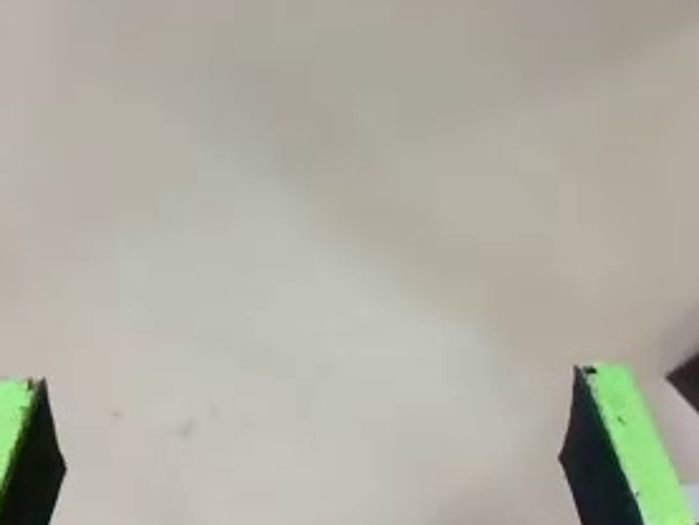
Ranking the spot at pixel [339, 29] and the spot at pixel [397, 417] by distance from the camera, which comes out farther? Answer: I think the spot at pixel [339, 29].
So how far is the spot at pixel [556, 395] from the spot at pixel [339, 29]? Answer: Looks like 17.8 centimeters.
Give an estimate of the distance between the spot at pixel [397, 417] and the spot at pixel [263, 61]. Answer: About 15.9 centimeters, straight-line.
